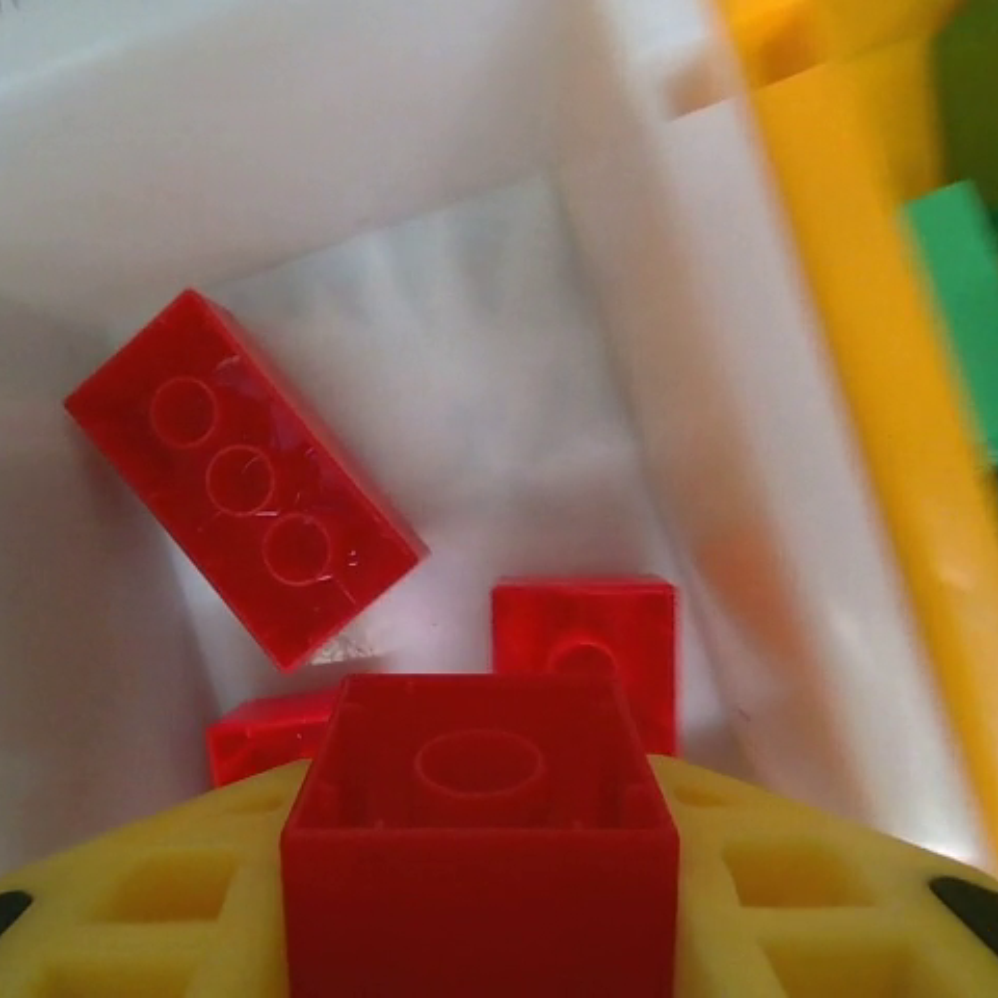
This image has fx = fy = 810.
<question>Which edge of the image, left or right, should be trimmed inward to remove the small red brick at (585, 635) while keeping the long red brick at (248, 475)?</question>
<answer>right</answer>
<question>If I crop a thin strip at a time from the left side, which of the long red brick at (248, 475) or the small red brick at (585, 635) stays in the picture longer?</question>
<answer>the small red brick</answer>
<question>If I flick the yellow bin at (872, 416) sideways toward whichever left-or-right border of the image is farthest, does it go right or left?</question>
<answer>left</answer>
